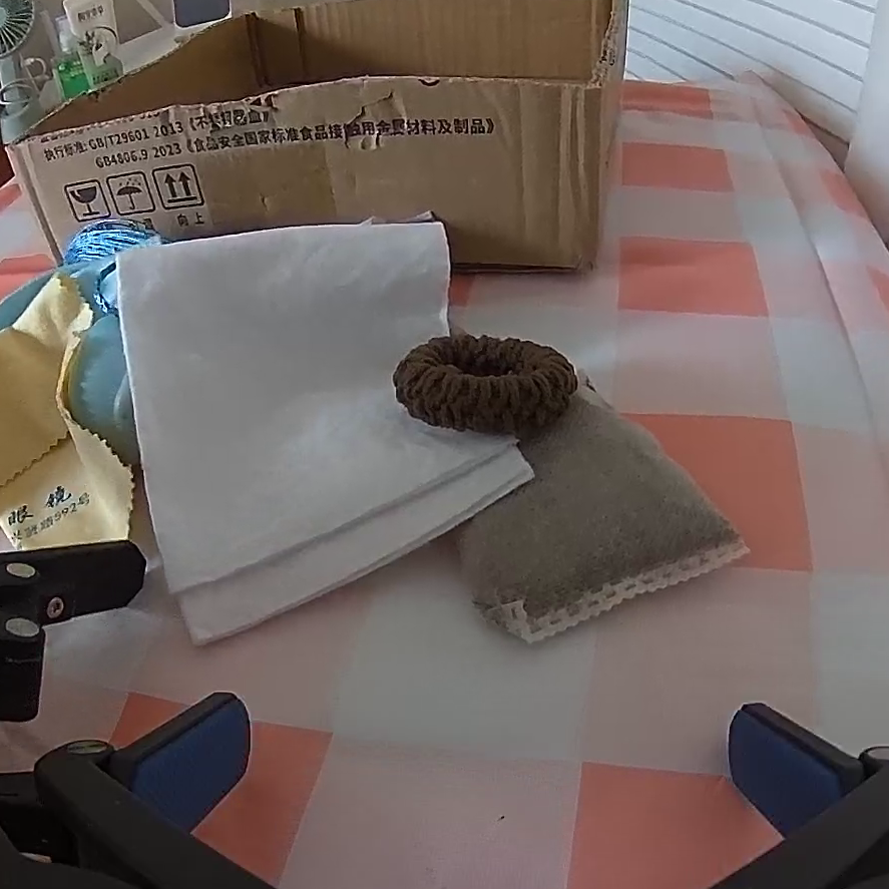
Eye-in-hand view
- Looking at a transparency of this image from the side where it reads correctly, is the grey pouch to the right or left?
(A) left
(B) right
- (B)
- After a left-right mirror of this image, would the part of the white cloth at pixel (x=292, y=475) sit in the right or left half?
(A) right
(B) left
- (A)
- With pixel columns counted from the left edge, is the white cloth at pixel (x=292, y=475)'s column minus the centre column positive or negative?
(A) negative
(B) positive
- (A)
